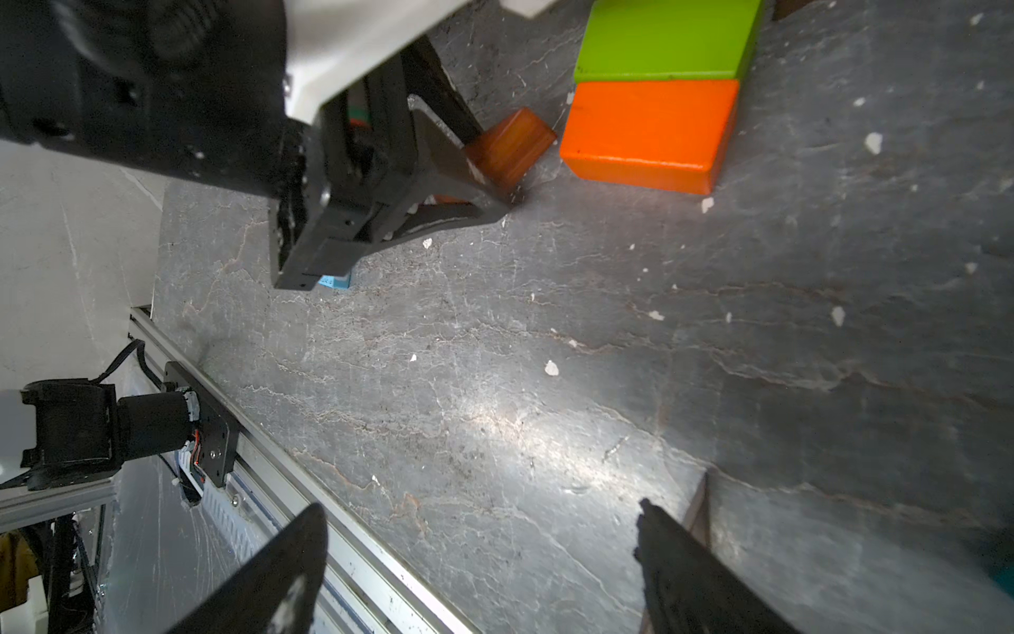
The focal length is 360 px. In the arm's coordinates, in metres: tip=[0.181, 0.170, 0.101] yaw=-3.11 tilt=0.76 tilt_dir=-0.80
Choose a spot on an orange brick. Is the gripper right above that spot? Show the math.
Orange brick: pixel (646, 135)
Where the gripper would land: (594, 441)
Error right in the image ≈ 0.032 m
Error up in the image ≈ 0.119 m
Image right, in the arm's axes = (cos(yaw), sin(yaw)) = (cos(-3.11), sin(-3.11)) = (-1.000, -0.032)
Image up, in the arm's axes = (-sin(yaw), cos(yaw)) = (0.032, -1.000)
Move = error right × image right + error up × image up = 0.032 × (-1.000, -0.032) + 0.119 × (0.032, -1.000) = (-0.028, -0.120) m
New position = tip + move = (0.181, 0.170) + (-0.028, -0.120) = (0.153, 0.050) m
Length of the move = √((-0.028)² + (-0.120)²) = 0.123 m
Lined up (within 0.02 m)? 0.123 ≥ 0.02, so no
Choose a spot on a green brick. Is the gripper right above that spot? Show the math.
Green brick: pixel (649, 40)
Where the gripper would land: (594, 441)
Error right in the image ≈ 0.034 m
Error up in the image ≈ 0.152 m
Image right, in the arm's axes = (cos(yaw), sin(yaw)) = (cos(-3.11), sin(-3.11)) = (-1.000, -0.032)
Image up, in the arm's axes = (-sin(yaw), cos(yaw)) = (0.032, -1.000)
Move = error right × image right + error up × image up = 0.034 × (-1.000, -0.032) + 0.152 × (0.032, -1.000) = (-0.029, -0.153) m
New position = tip + move = (0.181, 0.170) + (-0.029, -0.153) = (0.152, 0.017) m
Length of the move = √((-0.029)² + (-0.153)²) = 0.156 m
Lined up (within 0.02 m)? 0.156 ≥ 0.02, so no
